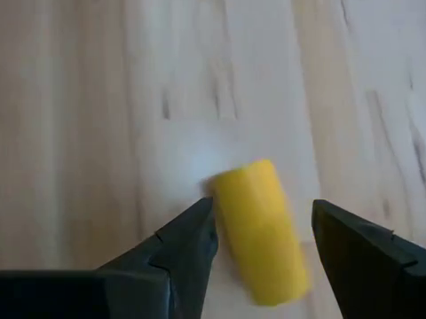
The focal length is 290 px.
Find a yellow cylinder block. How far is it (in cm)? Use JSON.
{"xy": [261, 232], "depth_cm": 13.1}
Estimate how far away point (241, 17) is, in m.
0.168
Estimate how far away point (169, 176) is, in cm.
14.1
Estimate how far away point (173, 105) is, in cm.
14.8
